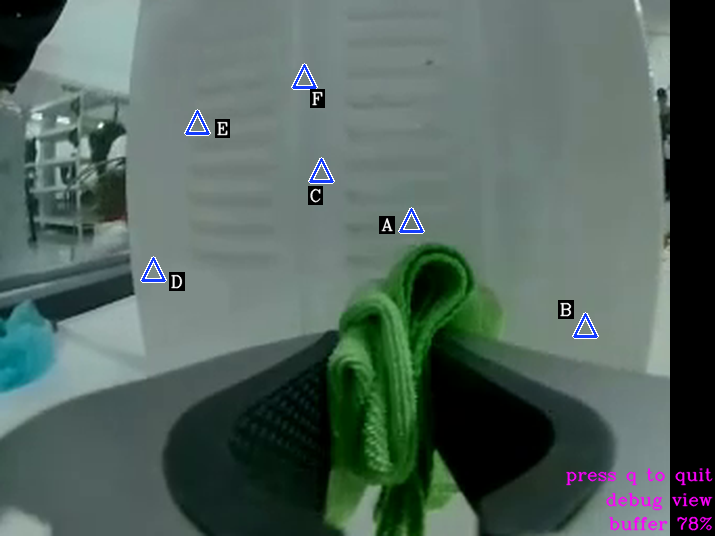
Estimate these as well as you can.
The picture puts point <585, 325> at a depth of 128 mm.
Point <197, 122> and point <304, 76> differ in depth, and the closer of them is point <304, 76>.
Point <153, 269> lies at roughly 171 mm from the camera.
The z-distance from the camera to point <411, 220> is 126 mm.
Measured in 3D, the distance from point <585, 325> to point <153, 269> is 223 mm.
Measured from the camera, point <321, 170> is 131 mm away.
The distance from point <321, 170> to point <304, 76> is 43 mm.
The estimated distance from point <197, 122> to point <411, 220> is 115 mm.
